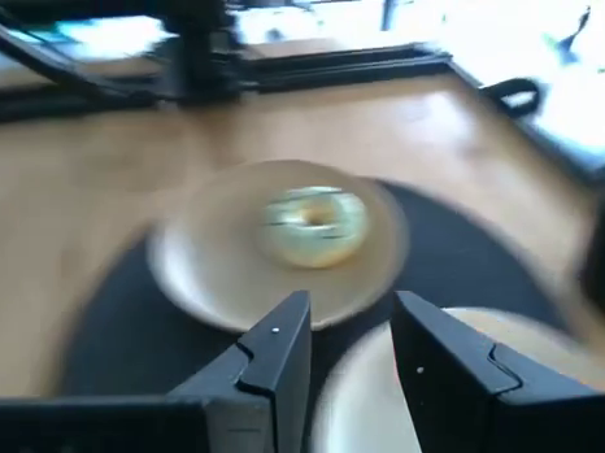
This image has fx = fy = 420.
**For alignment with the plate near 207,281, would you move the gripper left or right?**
Left

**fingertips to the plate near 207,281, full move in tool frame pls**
9.8 centimeters to the left / 9.5 centimeters down / 20.4 centimeters forward

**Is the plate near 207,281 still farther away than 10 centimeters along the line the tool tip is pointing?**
Yes

